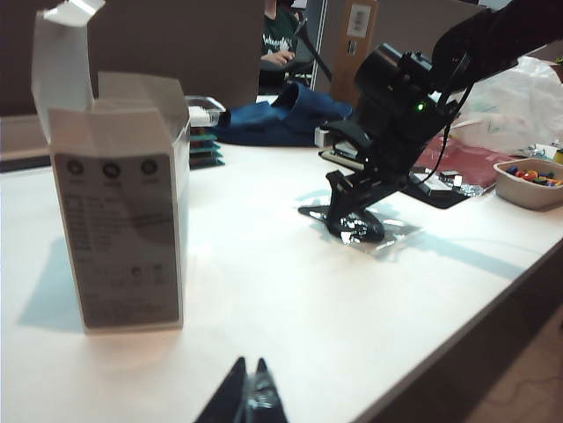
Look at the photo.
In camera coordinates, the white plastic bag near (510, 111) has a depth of 94 centimetres.
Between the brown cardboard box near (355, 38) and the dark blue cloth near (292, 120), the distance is 24 centimetres.
